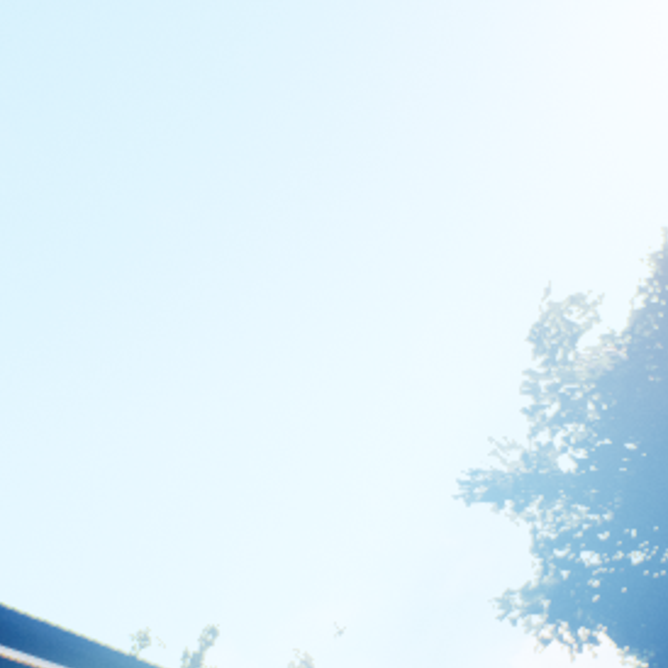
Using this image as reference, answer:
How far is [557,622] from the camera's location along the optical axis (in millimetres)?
32488

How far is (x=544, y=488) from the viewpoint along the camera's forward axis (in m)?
33.5

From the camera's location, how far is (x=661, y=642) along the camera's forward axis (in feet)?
102

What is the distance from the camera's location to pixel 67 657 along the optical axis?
16.5ft

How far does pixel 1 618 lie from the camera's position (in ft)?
15.1

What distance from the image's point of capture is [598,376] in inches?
1411

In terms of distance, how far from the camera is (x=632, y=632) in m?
31.7
